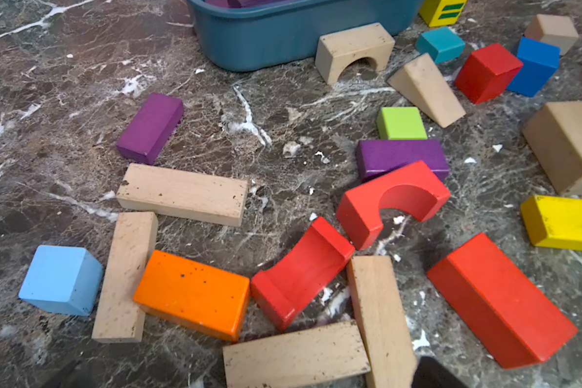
Turn this picture upside down. Is the light blue cube @ (63, 277) then on the right or left of the long yellow bar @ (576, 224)?
Right
If a robot mixed up left and right and fetched what it thought was the right one of the long yellow bar and the orange block @ (190, 293) in this image, which would it bring, the orange block @ (190, 293) or the long yellow bar?
The orange block
If the arm must stay on the far side of the orange block @ (190, 293) from the light blue cube @ (63, 277), which side of the orange block @ (190, 293) should it be on, left or right?
Right
